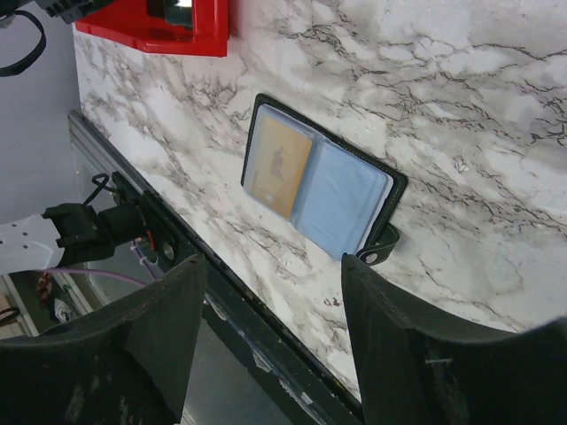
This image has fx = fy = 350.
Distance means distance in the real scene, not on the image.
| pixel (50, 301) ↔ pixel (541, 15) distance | 301 cm |
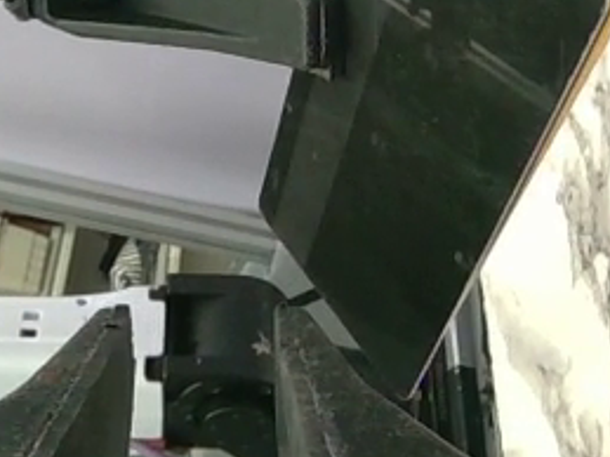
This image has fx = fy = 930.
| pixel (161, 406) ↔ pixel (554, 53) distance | 36 cm |
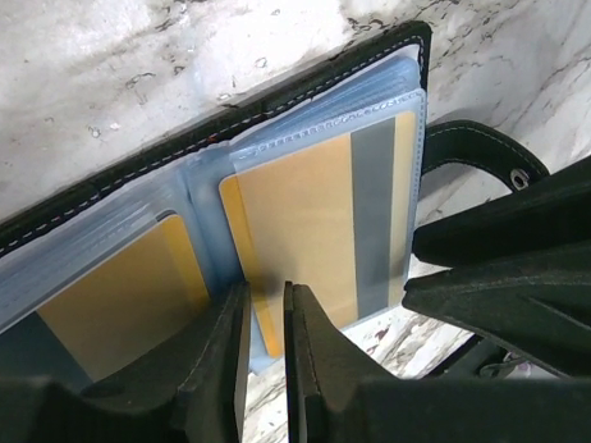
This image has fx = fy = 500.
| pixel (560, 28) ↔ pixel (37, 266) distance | 20 cm |
